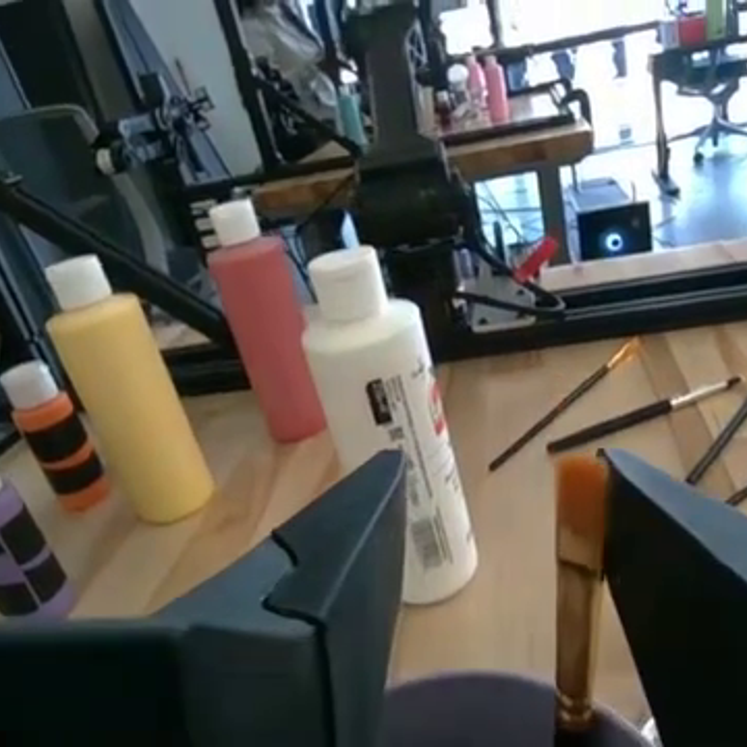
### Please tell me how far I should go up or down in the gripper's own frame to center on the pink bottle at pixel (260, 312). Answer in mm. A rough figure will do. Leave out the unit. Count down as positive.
64

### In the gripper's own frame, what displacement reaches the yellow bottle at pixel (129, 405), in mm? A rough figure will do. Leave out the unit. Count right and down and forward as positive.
(-192, 98, 251)

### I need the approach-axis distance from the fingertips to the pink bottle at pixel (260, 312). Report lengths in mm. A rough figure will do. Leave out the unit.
323

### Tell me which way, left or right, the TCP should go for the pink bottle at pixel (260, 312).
left

